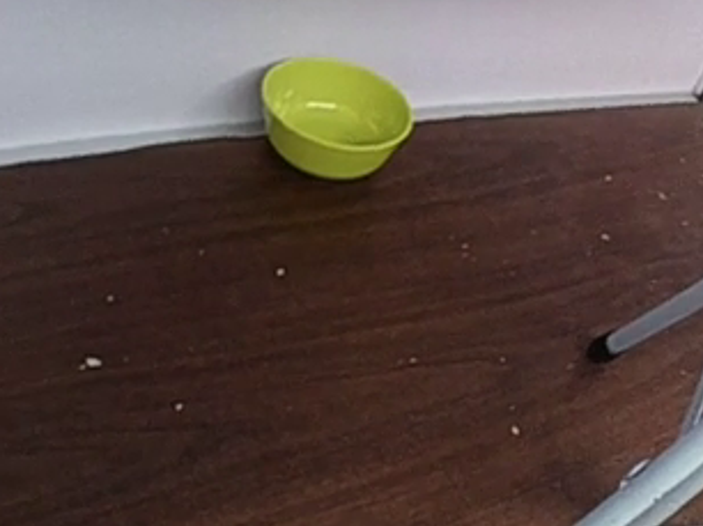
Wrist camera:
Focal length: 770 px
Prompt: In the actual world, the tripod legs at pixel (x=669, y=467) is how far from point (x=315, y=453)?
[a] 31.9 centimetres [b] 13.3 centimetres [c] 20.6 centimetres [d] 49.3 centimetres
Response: c

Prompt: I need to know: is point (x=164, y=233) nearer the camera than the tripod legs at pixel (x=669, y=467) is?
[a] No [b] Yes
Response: a

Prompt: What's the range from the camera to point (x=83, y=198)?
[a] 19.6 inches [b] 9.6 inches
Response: a

